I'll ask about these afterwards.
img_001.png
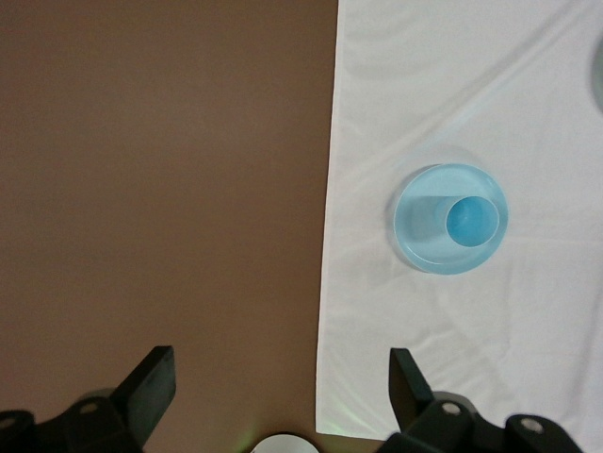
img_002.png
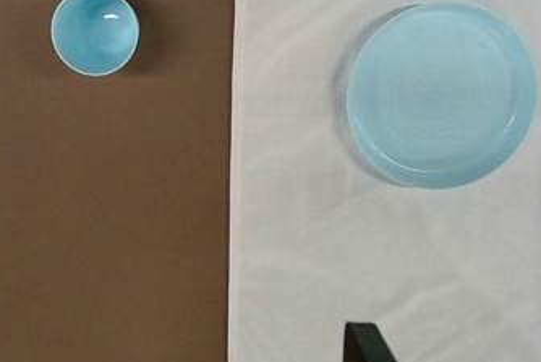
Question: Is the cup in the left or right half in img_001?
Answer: right

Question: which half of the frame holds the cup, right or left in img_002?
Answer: left

